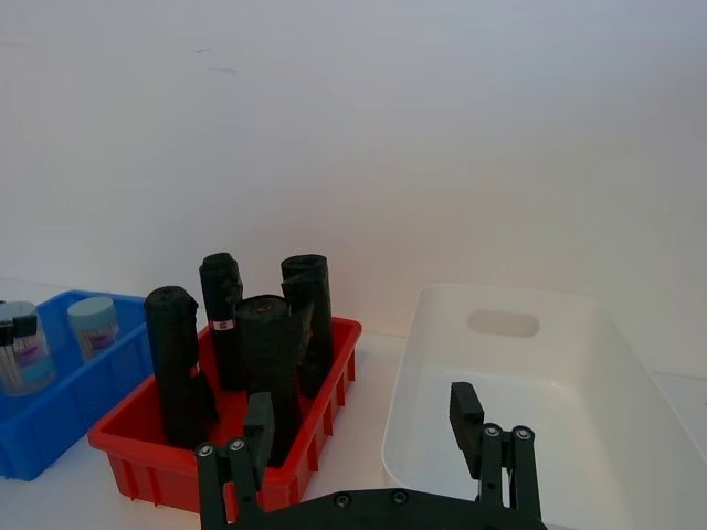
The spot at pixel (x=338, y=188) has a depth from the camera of 56.0 cm.
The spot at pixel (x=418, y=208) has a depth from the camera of 54.2 cm.
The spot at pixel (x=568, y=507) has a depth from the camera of 35.9 cm.
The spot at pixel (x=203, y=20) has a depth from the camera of 52.9 cm.
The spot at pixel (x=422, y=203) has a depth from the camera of 53.8 cm.
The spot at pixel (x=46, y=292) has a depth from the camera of 74.8 cm.
